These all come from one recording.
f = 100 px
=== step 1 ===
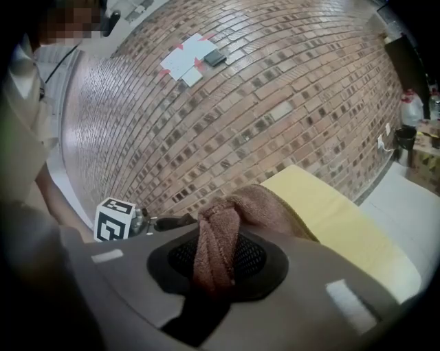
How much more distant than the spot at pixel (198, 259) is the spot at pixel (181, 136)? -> 0.473 metres
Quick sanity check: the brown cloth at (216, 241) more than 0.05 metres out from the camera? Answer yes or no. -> Yes
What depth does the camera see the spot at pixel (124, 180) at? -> 0.761 metres
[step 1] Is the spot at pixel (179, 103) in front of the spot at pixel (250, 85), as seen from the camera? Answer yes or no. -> No
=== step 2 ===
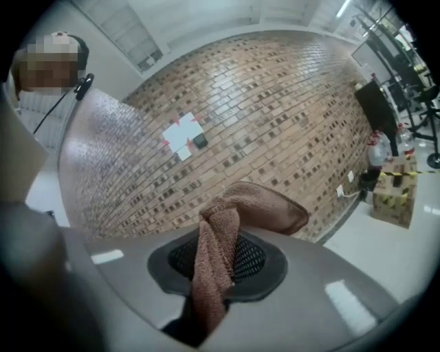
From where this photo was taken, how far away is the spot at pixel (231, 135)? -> 0.732 metres
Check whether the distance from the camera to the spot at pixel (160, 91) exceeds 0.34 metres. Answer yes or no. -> Yes
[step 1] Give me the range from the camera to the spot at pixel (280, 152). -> 0.481 metres
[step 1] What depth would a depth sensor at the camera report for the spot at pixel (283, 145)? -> 0.469 metres
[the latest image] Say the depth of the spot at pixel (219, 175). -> 0.748 metres
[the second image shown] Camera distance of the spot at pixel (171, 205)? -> 0.794 metres
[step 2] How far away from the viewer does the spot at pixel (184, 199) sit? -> 0.780 metres
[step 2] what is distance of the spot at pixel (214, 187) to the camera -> 0.754 metres
